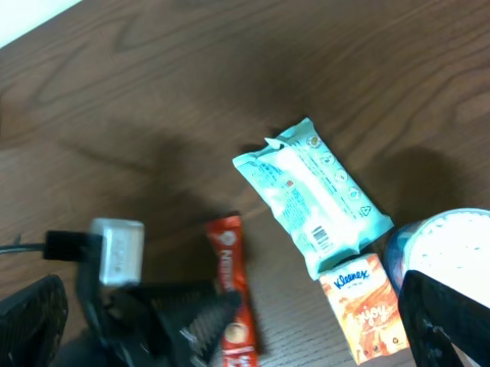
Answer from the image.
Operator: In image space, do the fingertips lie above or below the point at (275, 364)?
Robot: Above
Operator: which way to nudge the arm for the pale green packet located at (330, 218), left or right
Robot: Right
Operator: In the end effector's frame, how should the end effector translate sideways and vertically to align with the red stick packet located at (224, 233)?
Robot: Left: 0.4cm / down: 11.3cm
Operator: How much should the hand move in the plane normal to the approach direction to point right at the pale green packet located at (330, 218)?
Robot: Right: 9.0cm / down: 8.0cm
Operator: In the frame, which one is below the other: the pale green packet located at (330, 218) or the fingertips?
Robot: The fingertips
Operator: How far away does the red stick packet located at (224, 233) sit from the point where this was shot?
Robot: 33.0cm
